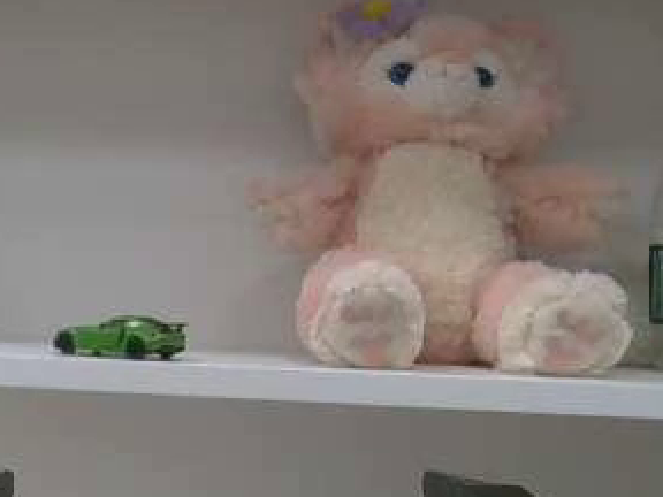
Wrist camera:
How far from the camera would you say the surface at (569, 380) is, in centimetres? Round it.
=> In camera coordinates, the surface at (569, 380) has a depth of 51 cm.
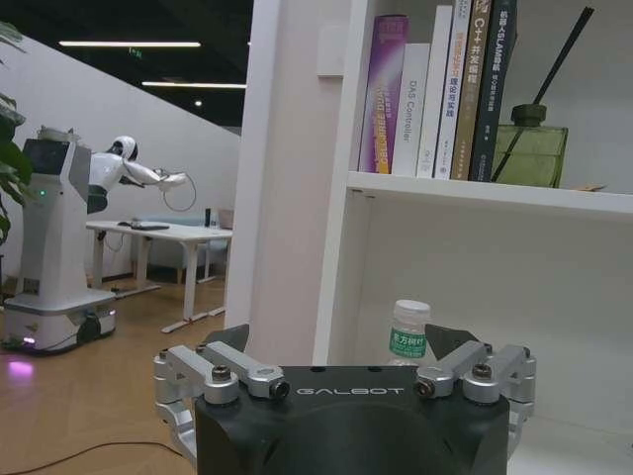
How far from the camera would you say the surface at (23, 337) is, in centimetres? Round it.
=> In camera coordinates, the surface at (23, 337) has a depth of 223 cm.
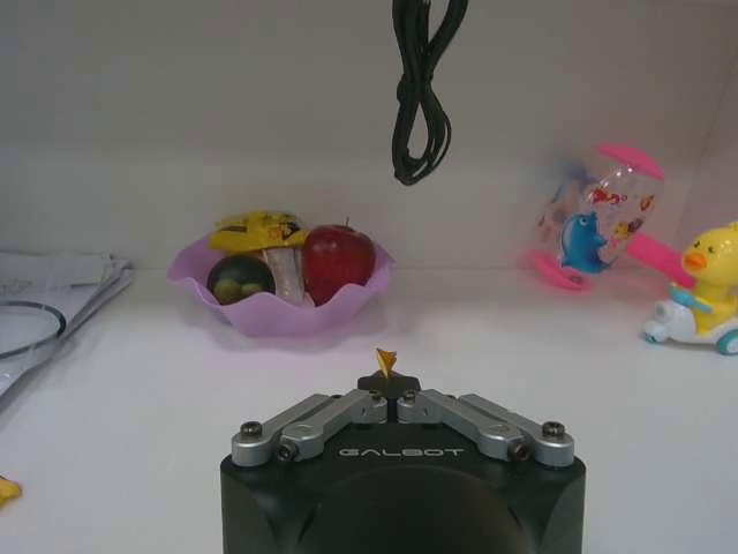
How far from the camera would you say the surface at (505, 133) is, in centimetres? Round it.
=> In camera coordinates, the surface at (505, 133) has a depth of 54 cm.
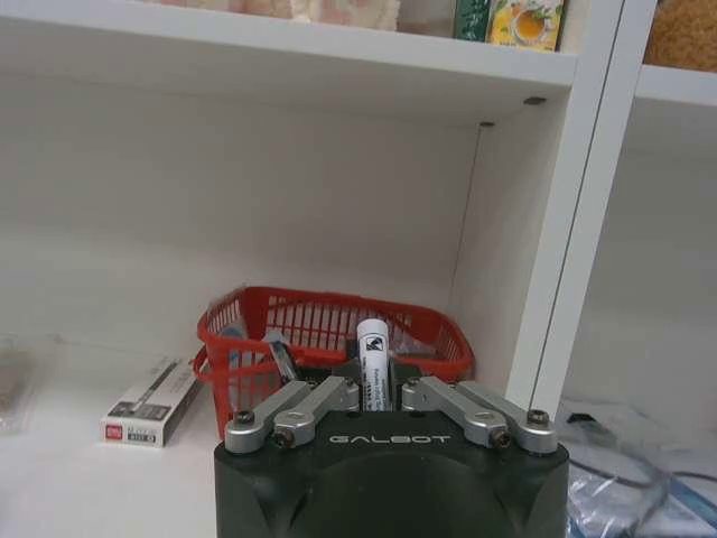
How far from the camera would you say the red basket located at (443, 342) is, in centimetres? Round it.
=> In camera coordinates, the red basket located at (443, 342) has a depth of 49 cm.
